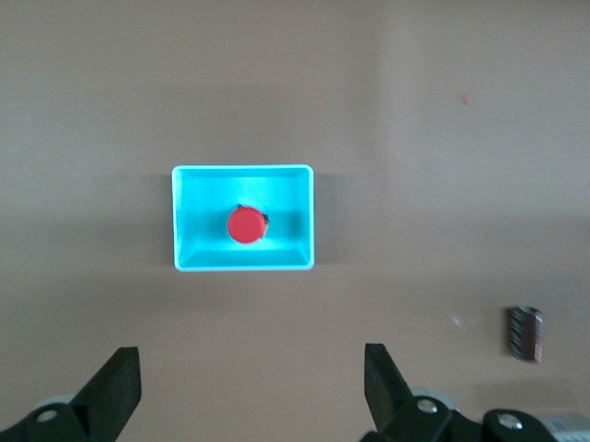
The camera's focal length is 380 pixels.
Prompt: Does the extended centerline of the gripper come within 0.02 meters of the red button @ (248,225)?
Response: Nope.

